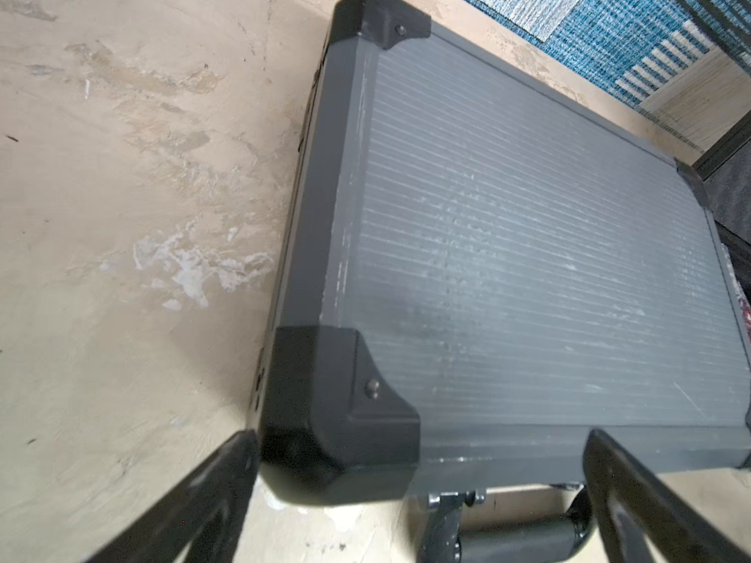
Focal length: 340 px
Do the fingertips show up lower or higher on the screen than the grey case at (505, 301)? lower
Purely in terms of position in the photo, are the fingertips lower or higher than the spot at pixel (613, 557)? higher
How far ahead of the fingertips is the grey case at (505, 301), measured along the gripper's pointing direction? about 60 mm
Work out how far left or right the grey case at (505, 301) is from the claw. 36 mm to the right
